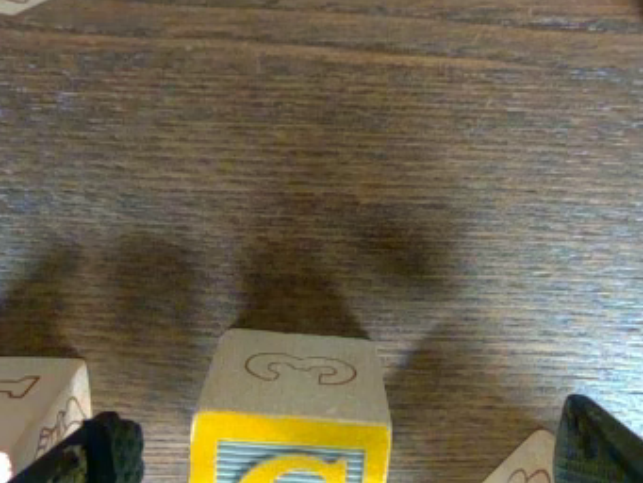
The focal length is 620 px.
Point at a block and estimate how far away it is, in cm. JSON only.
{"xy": [291, 425], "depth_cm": 8.9}
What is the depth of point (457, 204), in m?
0.112
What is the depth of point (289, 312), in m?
0.117
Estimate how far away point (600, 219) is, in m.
0.113
